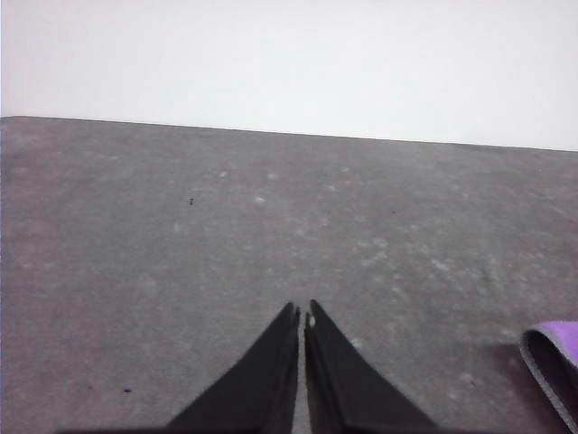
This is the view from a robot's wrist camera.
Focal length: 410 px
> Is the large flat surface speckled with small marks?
Yes, it is.
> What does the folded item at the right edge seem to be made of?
It seems to be made of soft fabric.
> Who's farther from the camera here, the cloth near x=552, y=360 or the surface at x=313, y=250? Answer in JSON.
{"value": "surface at x=313, y=250"}
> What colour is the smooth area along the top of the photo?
It is white.
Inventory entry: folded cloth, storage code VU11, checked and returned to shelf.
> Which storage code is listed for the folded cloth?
VU11
